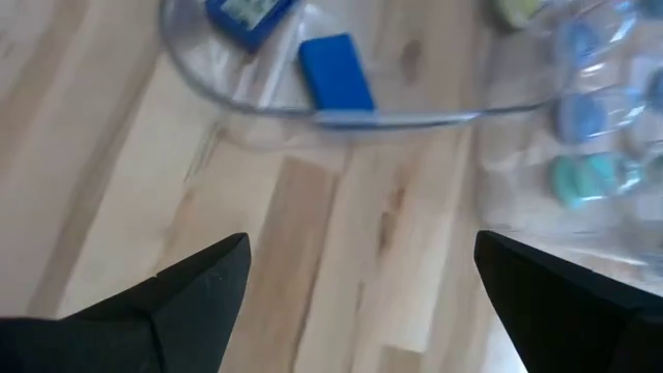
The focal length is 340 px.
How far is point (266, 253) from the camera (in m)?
0.205
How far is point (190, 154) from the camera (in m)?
0.197
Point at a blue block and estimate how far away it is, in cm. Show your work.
Location: (329, 62)
Edges: (322, 39), (345, 108)
Size in pixels = √((345 - 322)² + (108 - 39)²) = 73 px
Physical size ≈ 4.6 cm
Distance from the camera = focal length × physical size / size in pixels = 340 × 4.6 / 73 = 21.4 cm
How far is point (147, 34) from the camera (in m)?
0.196
